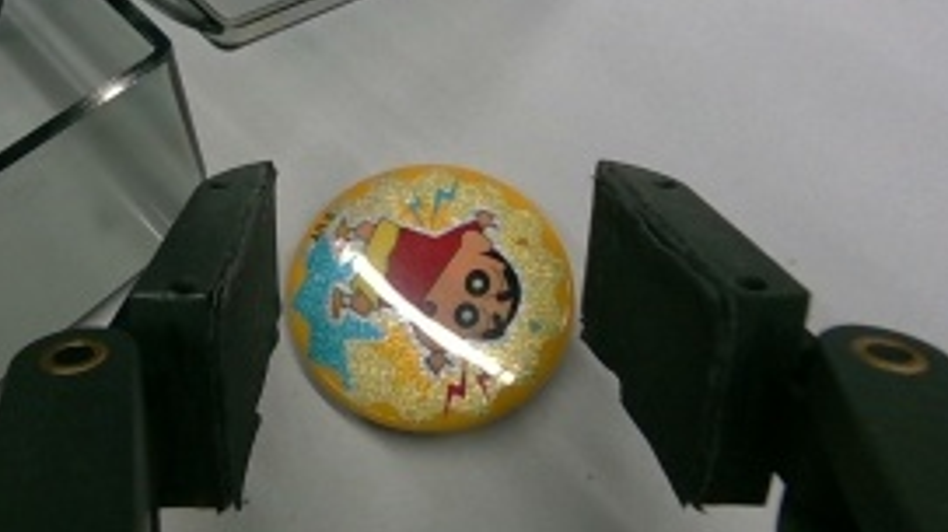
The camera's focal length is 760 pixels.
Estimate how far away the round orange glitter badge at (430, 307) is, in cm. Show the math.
Actual span ≈ 4.2 cm
Edges: (430, 166), (430, 432)
Span in the image = 432 - 166 = 266 px
Distance = focal length · actual span / span in the image = 760 · 4.2 / 266 = 12.0 cm
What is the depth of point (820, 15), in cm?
15.2
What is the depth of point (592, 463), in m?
0.110
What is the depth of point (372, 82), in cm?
14.3
